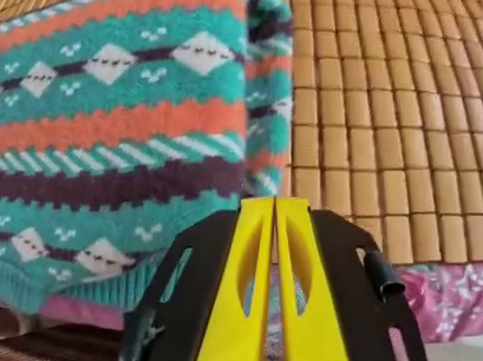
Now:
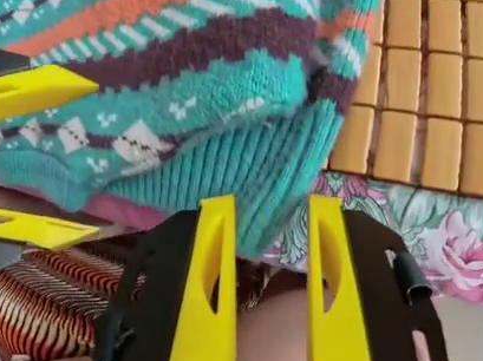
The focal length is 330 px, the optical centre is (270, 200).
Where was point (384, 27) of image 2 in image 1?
[291, 152]
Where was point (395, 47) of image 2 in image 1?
[299, 167]
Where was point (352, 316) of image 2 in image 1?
moved
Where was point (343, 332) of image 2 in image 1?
moved
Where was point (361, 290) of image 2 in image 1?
moved
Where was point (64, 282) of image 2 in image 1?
out of view
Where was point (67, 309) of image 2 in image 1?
out of view
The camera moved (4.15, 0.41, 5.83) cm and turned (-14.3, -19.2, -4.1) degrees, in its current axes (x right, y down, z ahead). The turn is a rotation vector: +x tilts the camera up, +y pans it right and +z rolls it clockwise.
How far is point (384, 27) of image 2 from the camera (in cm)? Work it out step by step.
In image 1: (291, 152)
Lens distortion: too large to triangulate
Depth ≈ 18.4 cm
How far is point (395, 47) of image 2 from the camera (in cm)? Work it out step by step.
In image 1: (299, 167)
Lens distortion: too large to triangulate
Depth ≈ 18.1 cm
